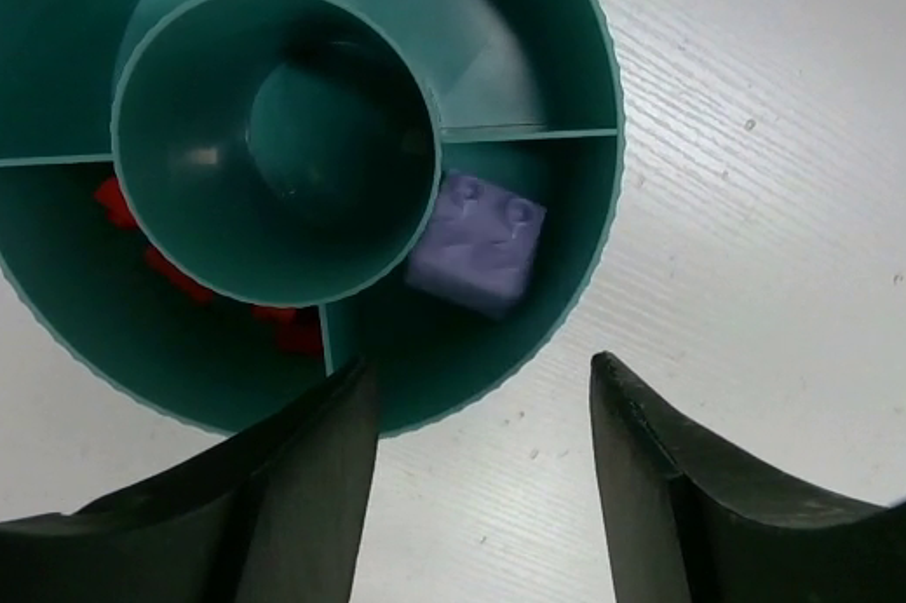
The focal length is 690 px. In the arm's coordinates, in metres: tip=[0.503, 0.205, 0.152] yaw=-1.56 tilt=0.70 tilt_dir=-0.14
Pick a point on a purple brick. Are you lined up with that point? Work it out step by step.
Purple brick: pixel (474, 246)
Where the gripper would land if lowered vertically: (468, 313)
Error right in the picture ~ 0.002 m
Error up in the picture ~ 0.021 m
Picture right, in the arm's axes = (cos(yaw), sin(yaw)) = (cos(-1.56), sin(-1.56)) = (0.011, -1.000)
Picture up, in the arm's axes = (-sin(yaw), cos(yaw)) = (1.000, 0.011)
Move = error right * picture right + error up * picture up = 0.002 * (0.011, -1.000) + 0.021 * (1.000, 0.011) = (0.021, -0.002) m
Goal = tip + move = (0.503, 0.205) + (0.021, -0.002) = (0.524, 0.203) m
Length of the move = sqrt(0.021**2 + (-0.002)**2) = 0.021 m
Lined up (within 0.02 m)? 0.021 >= 0.02, so no
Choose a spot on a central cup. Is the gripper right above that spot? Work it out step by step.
Central cup: pixel (276, 145)
Where the gripper would land if lowered vertically: (468, 313)
Error right in the picture ~ -0.058 m
Error up in the picture ~ 0.050 m
Picture right, in the arm's axes = (cos(yaw), sin(yaw)) = (cos(-1.56), sin(-1.56)) = (0.011, -1.000)
Picture up, in the arm's axes = (-sin(yaw), cos(yaw)) = (1.000, 0.011)
Move = error right * picture right + error up * picture up = -0.058 * (0.011, -1.000) + 0.050 * (1.000, 0.011) = (0.049, 0.059) m
Goal = tip + move = (0.503, 0.205) + (0.049, 0.059) = (0.552, 0.264) m
Length of the move = sqrt(0.049**2 + 0.059**2) = 0.077 m
Lined up (within 0.02 m)? 0.077 >= 0.02, so no
